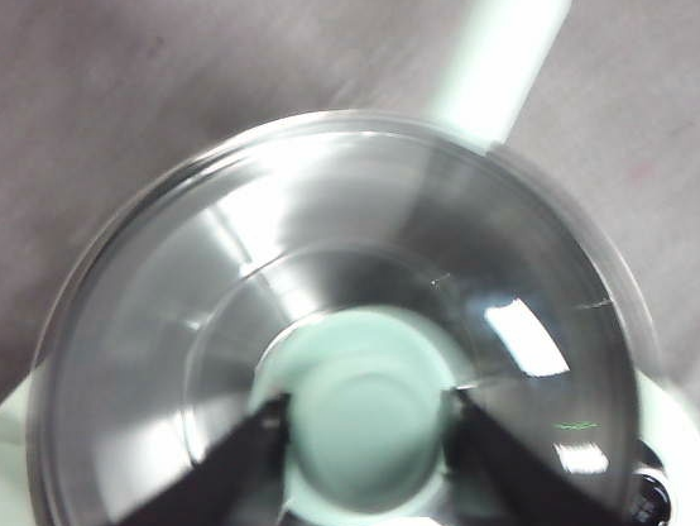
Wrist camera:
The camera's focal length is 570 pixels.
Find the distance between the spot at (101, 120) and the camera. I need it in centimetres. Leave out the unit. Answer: 29.9
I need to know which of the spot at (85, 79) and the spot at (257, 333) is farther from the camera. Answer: spot at (85, 79)
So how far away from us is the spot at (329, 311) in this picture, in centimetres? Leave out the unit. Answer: 19.4
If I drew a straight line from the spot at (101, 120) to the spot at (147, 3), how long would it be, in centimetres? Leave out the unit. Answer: 6.8
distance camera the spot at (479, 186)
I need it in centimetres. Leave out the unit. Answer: 16.9
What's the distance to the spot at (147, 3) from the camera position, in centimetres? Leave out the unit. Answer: 30.8
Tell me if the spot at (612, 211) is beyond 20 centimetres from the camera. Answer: Yes
